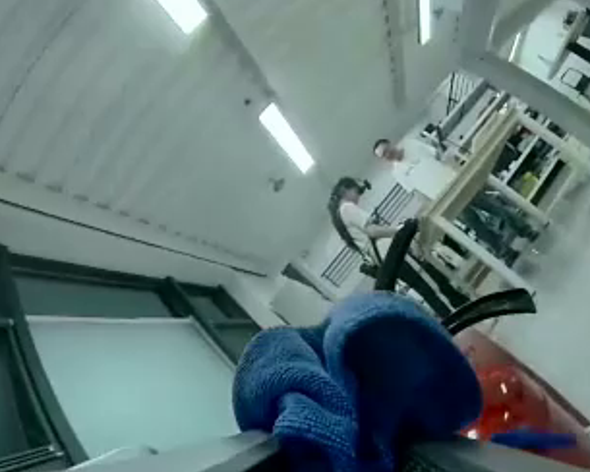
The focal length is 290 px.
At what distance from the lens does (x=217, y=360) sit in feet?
8.102

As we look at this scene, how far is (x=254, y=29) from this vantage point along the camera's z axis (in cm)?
236.6

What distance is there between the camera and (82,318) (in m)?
1.836

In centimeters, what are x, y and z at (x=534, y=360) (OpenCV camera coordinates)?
(81.7, 40.8, 73.4)

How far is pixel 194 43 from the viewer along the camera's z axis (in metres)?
2.123

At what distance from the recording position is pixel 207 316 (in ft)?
10.395

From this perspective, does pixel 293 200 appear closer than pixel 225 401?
No

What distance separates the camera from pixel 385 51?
360.2cm

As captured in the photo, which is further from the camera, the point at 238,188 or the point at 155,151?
the point at 238,188

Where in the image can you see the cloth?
(349, 391)

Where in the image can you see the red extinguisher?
[531, 403]

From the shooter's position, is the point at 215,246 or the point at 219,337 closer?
the point at 219,337

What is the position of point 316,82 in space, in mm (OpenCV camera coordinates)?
(199, -1753, 3232)

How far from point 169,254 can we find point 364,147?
347.3cm

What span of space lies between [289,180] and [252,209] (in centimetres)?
64.5

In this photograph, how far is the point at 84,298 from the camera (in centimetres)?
207.7

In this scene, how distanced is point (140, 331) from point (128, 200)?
3.795 feet

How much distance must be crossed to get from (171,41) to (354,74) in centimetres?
235.2

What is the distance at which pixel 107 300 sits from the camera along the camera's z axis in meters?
2.278
